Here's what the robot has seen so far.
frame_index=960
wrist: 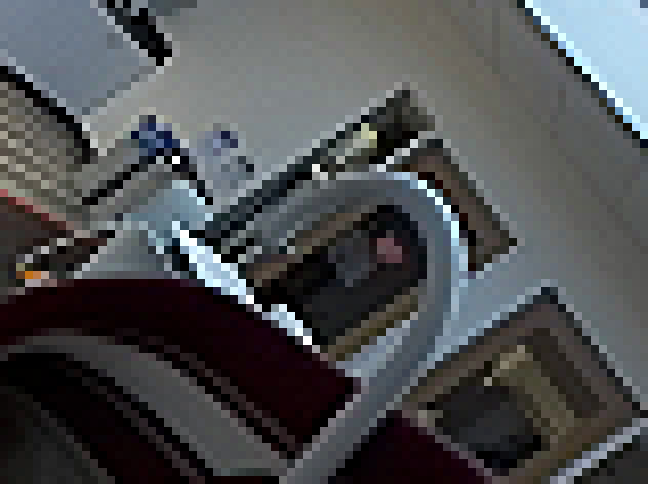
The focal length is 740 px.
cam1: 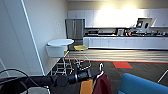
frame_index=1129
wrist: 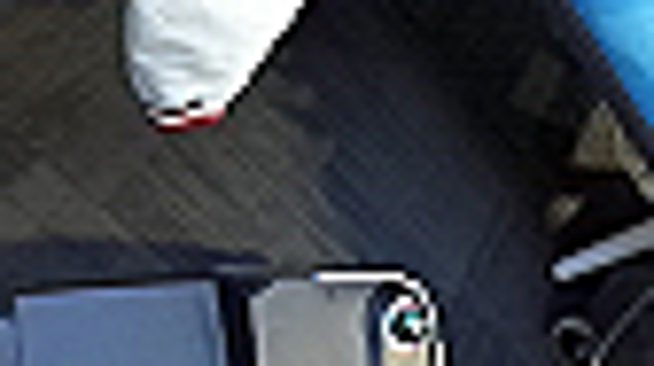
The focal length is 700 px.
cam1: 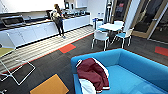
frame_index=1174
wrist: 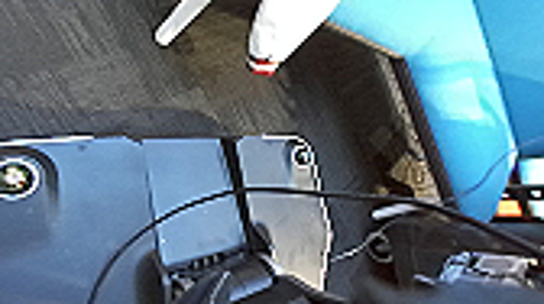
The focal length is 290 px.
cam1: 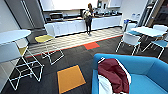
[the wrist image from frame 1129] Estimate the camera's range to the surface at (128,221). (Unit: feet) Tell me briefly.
About 2.9 feet.

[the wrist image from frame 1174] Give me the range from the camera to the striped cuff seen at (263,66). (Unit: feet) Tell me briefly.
About 2.4 feet from the camera.

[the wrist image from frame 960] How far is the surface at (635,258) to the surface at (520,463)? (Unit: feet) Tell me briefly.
Roughly 4.1 feet.

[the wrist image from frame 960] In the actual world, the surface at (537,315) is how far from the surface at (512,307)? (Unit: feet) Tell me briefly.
0.4 feet or so.

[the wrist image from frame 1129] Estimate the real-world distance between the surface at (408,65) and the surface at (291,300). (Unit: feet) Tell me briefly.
Best guess: 2.1 feet.

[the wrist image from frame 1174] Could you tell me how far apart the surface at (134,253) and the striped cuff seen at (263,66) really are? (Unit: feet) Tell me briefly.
Somewhere around 1.7 feet.

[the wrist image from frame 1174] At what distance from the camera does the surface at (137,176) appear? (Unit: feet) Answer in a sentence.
That's 1.6 feet.

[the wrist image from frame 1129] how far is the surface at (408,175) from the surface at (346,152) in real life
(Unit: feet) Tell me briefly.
Just about 0.4 feet.

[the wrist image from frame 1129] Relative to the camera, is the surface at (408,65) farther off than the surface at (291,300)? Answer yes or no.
yes

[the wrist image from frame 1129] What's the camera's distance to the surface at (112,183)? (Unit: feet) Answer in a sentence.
I'd say 2.9 feet.

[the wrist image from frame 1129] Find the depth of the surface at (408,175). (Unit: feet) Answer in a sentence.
I'd say 3.8 feet.

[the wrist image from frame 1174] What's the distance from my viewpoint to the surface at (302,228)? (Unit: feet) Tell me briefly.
Approximately 2.2 feet.

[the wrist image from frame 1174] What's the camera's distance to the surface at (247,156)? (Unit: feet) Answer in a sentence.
It's roughly 2.0 feet from the lens.

